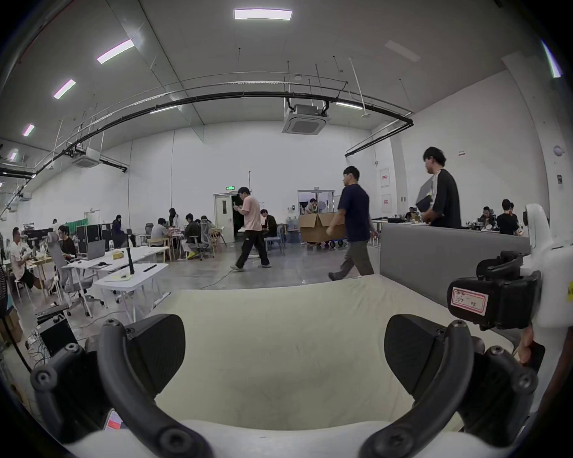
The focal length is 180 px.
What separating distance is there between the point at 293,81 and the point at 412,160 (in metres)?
5.95

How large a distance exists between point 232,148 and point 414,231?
7.36 m

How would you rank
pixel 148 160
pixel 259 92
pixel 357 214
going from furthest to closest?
1. pixel 148 160
2. pixel 259 92
3. pixel 357 214

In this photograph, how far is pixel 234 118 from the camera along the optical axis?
20.747ft

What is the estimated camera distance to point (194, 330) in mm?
829

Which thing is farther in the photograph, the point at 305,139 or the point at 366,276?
the point at 305,139

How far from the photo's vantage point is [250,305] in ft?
3.84

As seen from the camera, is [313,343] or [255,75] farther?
[255,75]

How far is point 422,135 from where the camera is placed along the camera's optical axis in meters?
5.24

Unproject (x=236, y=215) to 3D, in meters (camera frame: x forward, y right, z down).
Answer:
(7.188, -2.110, -0.567)

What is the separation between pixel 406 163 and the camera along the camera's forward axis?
21.802 feet

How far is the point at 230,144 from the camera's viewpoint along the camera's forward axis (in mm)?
6736

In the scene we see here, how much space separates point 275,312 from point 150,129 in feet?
29.18

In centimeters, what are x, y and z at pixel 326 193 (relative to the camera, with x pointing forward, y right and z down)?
(769.7, 177.7, -160.6)

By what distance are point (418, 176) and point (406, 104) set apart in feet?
10.10

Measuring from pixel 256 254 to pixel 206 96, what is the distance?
4213 millimetres

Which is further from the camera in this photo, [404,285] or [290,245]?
[290,245]

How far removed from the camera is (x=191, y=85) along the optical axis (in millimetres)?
3627

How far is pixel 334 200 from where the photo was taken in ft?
25.39

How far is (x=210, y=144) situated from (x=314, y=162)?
460.7 cm

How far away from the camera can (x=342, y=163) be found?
301.01 inches

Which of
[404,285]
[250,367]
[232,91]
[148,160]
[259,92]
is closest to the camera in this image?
[250,367]

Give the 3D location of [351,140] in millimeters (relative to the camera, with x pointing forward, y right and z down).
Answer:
(7619, 3224, -4342)
